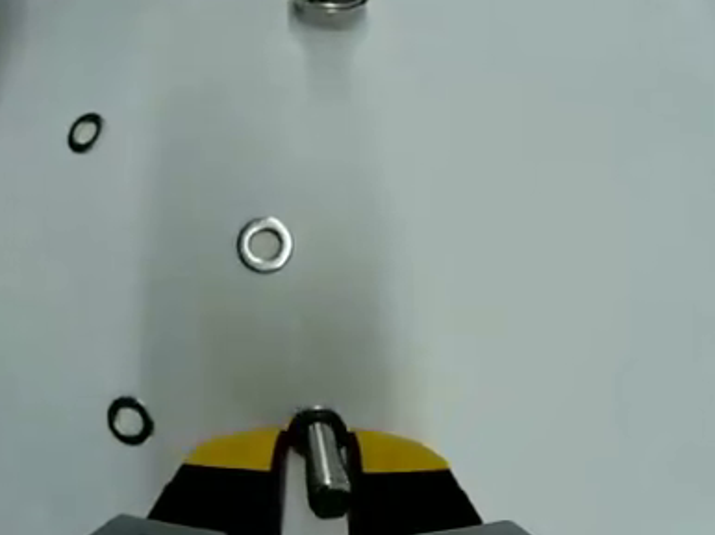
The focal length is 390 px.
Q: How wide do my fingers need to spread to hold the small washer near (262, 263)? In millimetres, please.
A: roughly 19 mm
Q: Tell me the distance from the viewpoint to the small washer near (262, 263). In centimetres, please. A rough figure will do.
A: About 14 cm.
